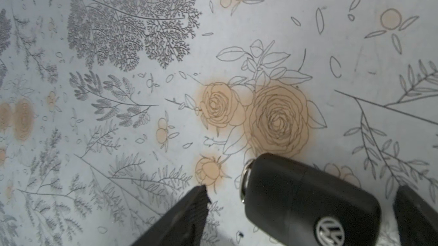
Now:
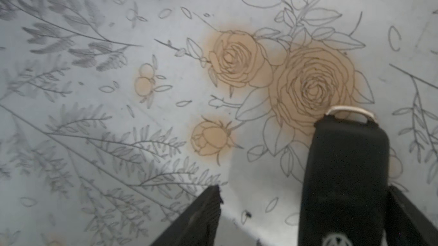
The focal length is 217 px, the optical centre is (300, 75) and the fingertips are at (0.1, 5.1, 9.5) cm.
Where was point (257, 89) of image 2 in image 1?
[236, 127]
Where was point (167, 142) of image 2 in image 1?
[180, 177]
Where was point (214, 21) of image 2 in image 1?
[200, 78]
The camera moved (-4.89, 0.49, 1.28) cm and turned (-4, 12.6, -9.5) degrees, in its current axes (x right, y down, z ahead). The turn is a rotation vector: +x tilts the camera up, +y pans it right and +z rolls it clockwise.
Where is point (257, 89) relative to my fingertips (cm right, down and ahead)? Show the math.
Match in image 1: (236, 127)
Lens distortion: small
Corrected for the turn = (236, 127) rotated by (4, -12.6, 9.5) degrees = (174, 99)
Parallax in x = 174 − 257 = -83 px
Pixels from centre = 174 − 300 = -126 px
Depth = (focal length × move right − pixels from centre × move ahead) ÷ parallax = (217 × (-4.89) − (-126) × 1.28) ÷ (-83) = (-1061.13 − (-161.28)) ÷ (-83) = -899.85 ÷ (-83) = 10.8 cm
Right of the camera = (x − centre x) × depth ÷ focal length = (257 − 300) × 10.8 ÷ 217 = -2.1 cm
Down from the camera = (y − centre y) × depth ÷ focal length = (89 − 75) × 10.8 ÷ 217 = 0.7 cm
From the fingertips = (right, down, depth) − fingertips = (-2.1, 0.7, 10.8) − (0.1, 5.1, 9.5) = (-2.2, -4.4, 1.3) cm
Would closing now pinch that exact spot? no
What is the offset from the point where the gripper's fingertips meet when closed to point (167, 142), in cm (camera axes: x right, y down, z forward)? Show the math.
Match in image 1: (180, 177)
Lens distortion: small
Corrected for the turn = (180, 177) rotated by (4, -12.6, 9.5) degrees = (96, 147)
Parallax in x = 96 − 167 = -71 px
Pixels from centre = 96 − 300 = -204 px
Depth = (focal length × move right − pixels from centre × move ahead) ÷ parallax = (217 × (-4.89) − (-204) × 1.28) ÷ (-71) = (-1061.13 − (-261.12)) ÷ (-71) = -800.01 ÷ (-71) = 11.3 cm
Right of the camera ≈ -6.9 cm
Down from the camera ≈ 3.3 cm
From the fingertips = (right, down, depth) − fingertips = (-6.9, 3.3, 11.3) − (0.1, 5.1, 9.5) = (-7.0, -1.8, 1.8) cm
Would closing now pinch that exact spot? no
